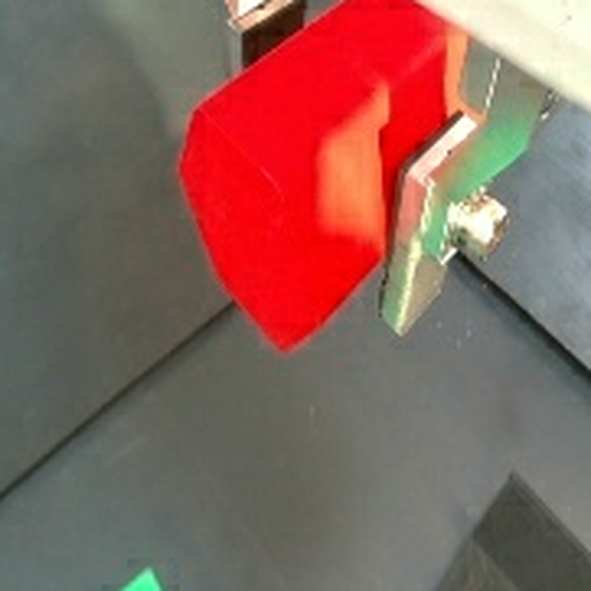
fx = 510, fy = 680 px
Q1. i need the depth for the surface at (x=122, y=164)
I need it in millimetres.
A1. I'd estimate 337 millimetres.

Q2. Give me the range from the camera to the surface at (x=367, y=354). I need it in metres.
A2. The surface at (x=367, y=354) sits about 0.383 metres away.

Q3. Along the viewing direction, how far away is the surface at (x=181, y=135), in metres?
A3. I'd say 0.358 metres.

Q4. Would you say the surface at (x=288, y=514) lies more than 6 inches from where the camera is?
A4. yes

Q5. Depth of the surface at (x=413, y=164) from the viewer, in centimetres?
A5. Approximately 11.2 centimetres.

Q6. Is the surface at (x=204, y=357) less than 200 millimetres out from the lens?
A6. no

